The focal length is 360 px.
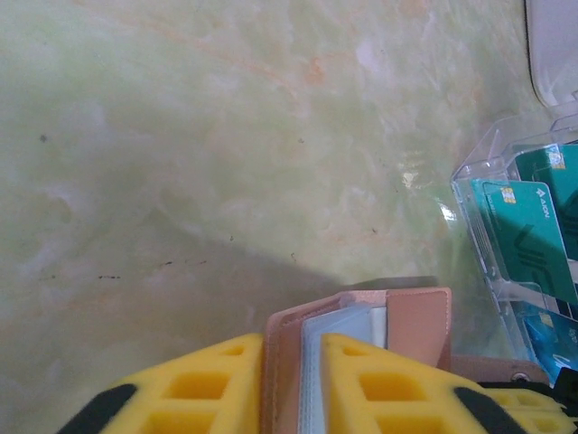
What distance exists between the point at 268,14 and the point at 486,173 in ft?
0.540

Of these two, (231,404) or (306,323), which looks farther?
(306,323)

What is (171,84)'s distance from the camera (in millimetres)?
115

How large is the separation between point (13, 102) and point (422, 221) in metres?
0.190

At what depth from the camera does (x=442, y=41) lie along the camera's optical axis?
0.237m

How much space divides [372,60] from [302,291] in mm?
126

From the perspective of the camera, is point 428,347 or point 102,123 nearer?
point 102,123

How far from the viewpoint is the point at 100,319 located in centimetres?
9.7

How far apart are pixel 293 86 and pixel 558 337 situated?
0.830 feet

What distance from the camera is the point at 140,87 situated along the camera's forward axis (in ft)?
0.355

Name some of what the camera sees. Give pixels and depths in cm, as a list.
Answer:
- credit cards (524, 235): 22.2 cm

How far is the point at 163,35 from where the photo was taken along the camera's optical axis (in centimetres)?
11.4

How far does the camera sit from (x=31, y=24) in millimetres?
92

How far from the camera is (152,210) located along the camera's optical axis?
0.108 m

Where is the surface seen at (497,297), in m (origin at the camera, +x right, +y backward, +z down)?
(0.153, -0.258, 0.059)

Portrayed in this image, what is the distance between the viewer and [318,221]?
0.152 metres

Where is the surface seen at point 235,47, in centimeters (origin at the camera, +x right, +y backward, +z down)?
(-2.0, -13.1, -6.3)

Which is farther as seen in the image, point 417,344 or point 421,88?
point 421,88
